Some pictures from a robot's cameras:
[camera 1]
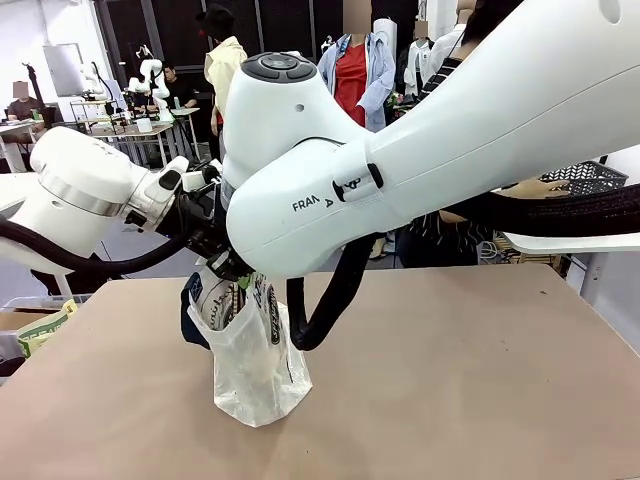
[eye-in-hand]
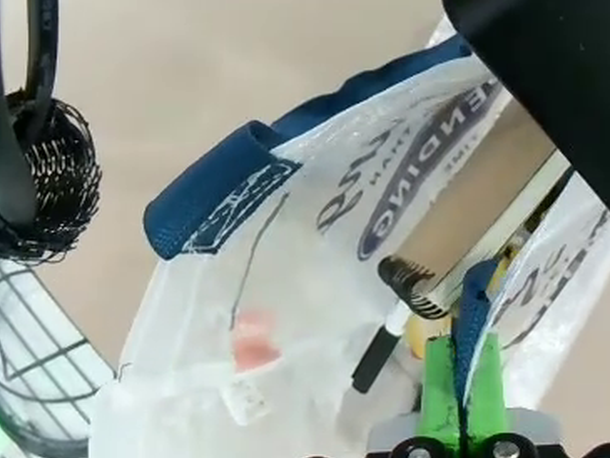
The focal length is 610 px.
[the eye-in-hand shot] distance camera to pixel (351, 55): 0.404 meters
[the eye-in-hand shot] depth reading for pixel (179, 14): 0.428 meters
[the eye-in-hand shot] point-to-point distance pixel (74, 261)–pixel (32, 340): 0.216 meters
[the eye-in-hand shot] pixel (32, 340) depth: 0.571 meters
